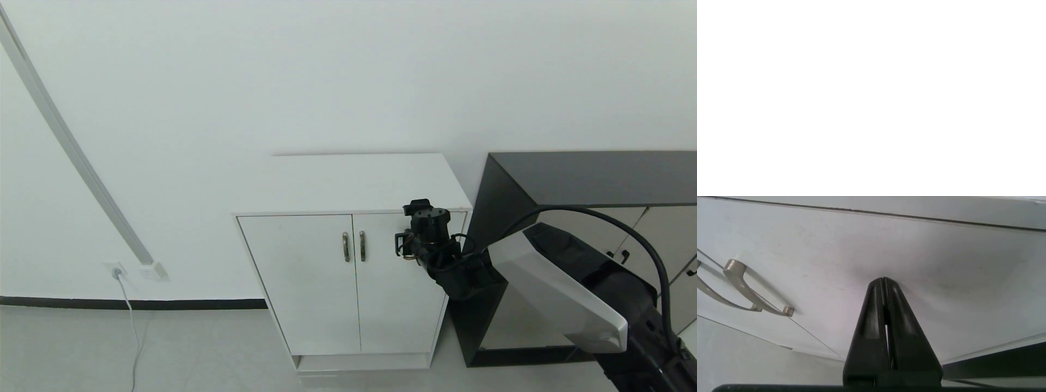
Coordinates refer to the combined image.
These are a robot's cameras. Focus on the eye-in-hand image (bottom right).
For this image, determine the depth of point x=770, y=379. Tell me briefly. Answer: The camera sees point x=770, y=379 at a depth of 76.8 cm.
